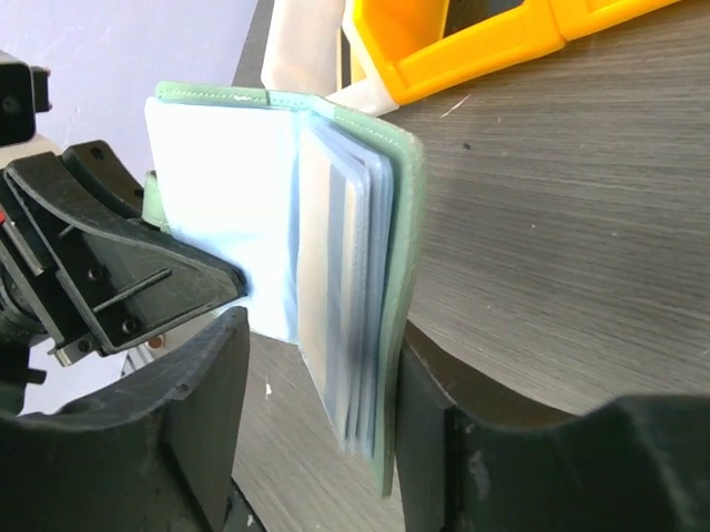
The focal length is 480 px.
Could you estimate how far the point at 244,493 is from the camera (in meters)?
0.44

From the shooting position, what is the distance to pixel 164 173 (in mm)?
192

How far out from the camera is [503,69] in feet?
1.04

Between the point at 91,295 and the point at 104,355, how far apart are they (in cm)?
3.3

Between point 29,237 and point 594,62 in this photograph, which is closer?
point 29,237

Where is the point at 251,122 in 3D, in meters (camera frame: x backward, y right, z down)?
(-0.168, -0.037, -0.051)

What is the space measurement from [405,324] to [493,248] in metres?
0.19

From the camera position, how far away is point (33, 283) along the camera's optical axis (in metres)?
0.21

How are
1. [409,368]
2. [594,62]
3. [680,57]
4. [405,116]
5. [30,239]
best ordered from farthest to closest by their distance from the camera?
[405,116]
[594,62]
[680,57]
[30,239]
[409,368]

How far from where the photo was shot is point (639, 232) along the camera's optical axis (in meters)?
0.24

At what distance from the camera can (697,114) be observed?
23.0 cm

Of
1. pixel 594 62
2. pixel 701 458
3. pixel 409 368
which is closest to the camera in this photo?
pixel 701 458

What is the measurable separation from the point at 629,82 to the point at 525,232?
3.60 inches

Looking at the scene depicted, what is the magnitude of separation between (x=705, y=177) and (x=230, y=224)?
8.29 inches

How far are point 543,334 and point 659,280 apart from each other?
0.199ft

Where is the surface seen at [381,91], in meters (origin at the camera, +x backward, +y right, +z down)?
(-0.343, 0.018, -0.124)

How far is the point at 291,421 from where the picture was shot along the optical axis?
0.41 metres

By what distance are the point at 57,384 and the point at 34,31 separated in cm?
49.7

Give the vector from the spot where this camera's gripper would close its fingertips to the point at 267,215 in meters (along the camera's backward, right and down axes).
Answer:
(-0.033, -0.021, -0.037)

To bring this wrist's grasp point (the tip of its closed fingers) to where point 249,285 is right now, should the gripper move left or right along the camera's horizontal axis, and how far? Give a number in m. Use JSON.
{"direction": "left", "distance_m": 0.032}

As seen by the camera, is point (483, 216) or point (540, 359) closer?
point (540, 359)

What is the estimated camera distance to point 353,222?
0.358ft

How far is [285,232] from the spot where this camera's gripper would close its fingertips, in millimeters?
46

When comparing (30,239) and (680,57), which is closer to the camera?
(30,239)

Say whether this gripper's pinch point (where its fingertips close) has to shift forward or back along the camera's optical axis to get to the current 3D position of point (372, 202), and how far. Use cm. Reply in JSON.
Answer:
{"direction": "back", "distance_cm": 4.2}

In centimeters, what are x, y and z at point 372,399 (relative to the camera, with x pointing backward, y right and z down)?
(-12.5, 0.4, 3.5)

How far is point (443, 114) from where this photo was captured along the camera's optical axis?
0.35 m
